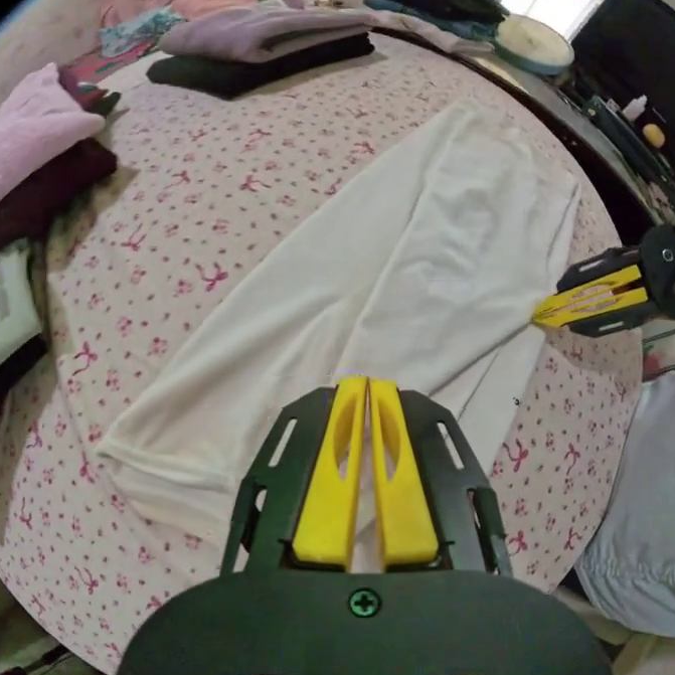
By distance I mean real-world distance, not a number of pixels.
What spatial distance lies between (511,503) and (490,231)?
0.906 ft

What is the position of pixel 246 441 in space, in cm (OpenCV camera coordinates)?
(-6.4, 7.0, 18.4)

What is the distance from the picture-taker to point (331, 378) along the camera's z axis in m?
0.213

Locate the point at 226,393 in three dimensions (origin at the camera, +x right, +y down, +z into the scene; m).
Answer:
(-0.081, 0.038, 0.195)

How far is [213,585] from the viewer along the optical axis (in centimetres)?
4.2

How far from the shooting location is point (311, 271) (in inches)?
9.48

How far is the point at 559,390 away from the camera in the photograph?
0.232m

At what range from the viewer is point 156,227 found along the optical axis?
9.59 inches

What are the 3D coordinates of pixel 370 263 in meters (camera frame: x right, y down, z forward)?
(0.029, -0.067, 0.250)

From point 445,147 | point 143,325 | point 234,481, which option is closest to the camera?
point 234,481

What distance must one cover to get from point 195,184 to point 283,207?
107 mm

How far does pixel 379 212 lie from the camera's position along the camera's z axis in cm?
26.8

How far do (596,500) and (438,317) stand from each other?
28.9 cm

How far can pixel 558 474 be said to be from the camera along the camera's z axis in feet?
0.672

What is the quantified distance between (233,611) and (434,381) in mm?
211

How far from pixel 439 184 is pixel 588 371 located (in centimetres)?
27.4

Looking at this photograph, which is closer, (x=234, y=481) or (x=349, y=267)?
(x=234, y=481)

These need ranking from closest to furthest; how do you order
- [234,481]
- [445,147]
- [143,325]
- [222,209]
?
1. [234,481]
2. [143,325]
3. [222,209]
4. [445,147]

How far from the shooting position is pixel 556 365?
0.790ft

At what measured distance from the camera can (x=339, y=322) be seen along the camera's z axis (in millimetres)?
229

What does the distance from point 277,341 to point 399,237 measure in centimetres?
15.1

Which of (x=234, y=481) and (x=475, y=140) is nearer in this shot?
(x=234, y=481)
